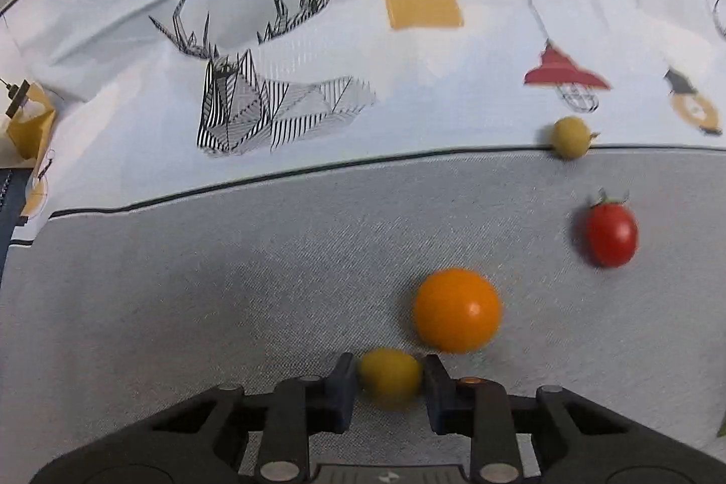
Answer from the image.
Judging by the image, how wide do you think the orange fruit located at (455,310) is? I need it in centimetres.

roughly 4.0 centimetres

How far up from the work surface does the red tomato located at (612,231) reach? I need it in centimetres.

roughly 2.3 centimetres

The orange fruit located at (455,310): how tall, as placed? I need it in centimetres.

roughly 2.3 centimetres

